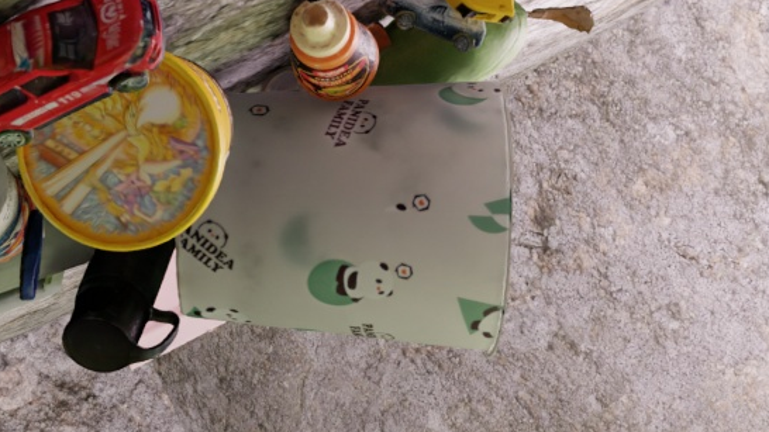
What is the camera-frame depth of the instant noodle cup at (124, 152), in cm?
77.3
